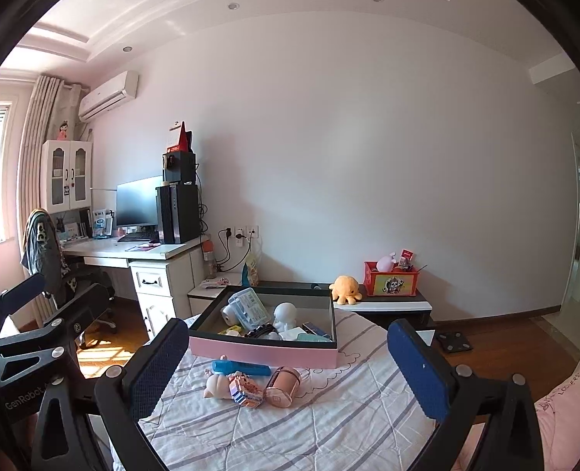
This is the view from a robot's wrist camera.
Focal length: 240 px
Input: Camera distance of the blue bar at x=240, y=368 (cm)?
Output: Approx. 33.0 cm.
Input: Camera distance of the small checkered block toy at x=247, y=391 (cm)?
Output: Approx. 27.8 cm.
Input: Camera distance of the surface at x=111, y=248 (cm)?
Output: Approx. 131.9 cm.
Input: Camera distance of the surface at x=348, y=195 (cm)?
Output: Approx. 148.0 cm.
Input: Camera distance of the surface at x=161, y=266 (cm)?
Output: Approx. 113.2 cm.
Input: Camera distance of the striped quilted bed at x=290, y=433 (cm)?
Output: Approx. 23.1 cm.
